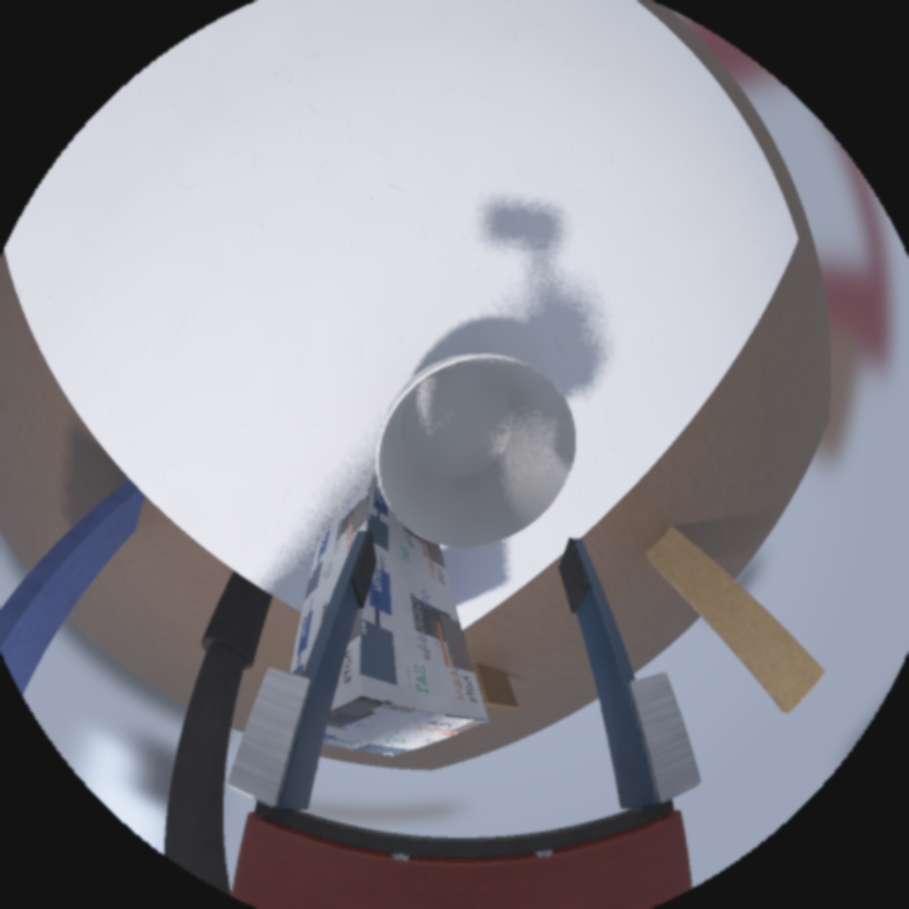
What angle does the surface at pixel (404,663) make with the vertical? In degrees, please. 0°.
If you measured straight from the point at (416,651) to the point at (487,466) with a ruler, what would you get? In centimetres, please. 18 cm.
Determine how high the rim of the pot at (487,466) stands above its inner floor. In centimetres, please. 8 cm.
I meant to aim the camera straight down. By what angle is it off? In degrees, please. 25°.
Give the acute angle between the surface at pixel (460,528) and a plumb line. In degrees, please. 5°.
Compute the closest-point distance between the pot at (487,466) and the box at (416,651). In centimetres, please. 2 cm.
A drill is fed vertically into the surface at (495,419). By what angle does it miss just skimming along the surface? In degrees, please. 90°.
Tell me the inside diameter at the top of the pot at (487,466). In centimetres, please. 13 cm.
